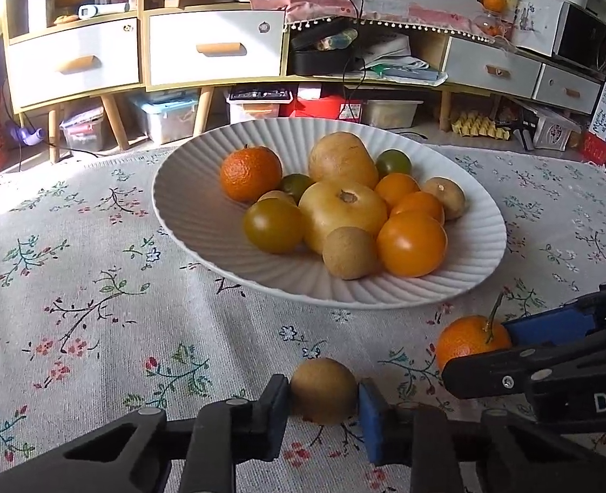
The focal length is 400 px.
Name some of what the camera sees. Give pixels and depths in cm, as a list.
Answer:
- plate (194, 204): 21.7 cm
- brown fruit (323, 391): 13.1 cm
- desk (64, 335): 16.7 cm

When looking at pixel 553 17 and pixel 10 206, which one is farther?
pixel 553 17

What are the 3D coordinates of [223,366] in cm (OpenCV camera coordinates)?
(-3.5, 5.1, 16.5)

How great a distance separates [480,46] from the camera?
3.742ft

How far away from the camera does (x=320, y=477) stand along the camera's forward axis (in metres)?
0.13

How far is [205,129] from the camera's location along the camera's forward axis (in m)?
1.14

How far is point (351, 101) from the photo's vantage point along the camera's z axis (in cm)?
117.8

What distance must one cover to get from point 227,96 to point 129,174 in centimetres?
88.6

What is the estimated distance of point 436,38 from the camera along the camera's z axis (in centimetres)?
114.2

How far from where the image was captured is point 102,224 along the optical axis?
0.23 meters

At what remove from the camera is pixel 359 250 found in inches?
7.24

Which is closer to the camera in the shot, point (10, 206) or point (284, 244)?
point (284, 244)

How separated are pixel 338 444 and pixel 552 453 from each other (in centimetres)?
9.2

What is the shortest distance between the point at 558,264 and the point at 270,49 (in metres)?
0.97

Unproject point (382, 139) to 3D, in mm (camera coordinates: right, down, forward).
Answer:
(61, -85, 305)

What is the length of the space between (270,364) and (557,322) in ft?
0.43

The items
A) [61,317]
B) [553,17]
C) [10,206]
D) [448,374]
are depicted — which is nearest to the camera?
[448,374]

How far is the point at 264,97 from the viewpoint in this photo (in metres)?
1.10
